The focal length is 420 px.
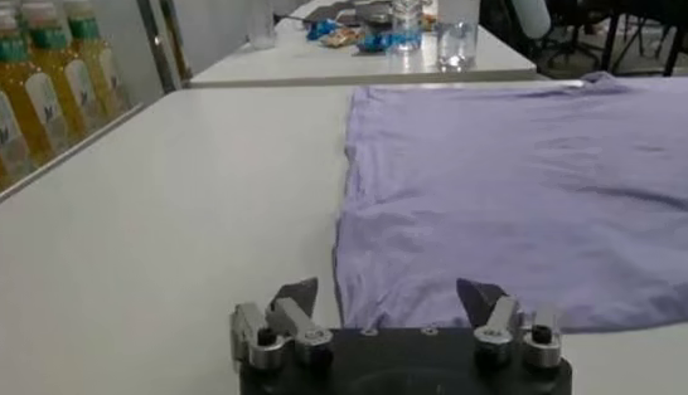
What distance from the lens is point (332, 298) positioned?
25.6 centimetres

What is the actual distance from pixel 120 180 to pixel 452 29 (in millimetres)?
538

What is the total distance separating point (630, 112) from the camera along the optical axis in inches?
18.54

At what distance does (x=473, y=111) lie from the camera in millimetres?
500

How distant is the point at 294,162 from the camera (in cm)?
41.8

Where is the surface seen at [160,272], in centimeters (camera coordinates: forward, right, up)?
(29.0, -12.4, -5.1)

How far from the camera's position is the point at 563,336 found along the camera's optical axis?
0.715 ft

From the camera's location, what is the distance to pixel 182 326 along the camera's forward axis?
0.247 m

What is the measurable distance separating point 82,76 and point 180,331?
23.03 inches

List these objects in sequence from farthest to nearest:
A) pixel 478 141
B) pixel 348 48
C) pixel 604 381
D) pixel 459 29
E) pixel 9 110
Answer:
1. pixel 348 48
2. pixel 459 29
3. pixel 9 110
4. pixel 478 141
5. pixel 604 381

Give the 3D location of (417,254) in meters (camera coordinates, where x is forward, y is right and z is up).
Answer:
(0.280, 0.050, -0.039)

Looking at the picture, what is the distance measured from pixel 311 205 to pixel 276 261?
0.071 metres

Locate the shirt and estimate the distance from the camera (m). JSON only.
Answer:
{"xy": [555, 178], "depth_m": 0.354}

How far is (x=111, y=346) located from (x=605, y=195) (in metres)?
0.363

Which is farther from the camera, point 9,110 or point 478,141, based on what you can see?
point 9,110

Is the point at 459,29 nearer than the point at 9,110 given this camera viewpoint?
No

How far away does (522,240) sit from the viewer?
0.285 meters

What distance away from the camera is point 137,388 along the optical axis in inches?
8.45
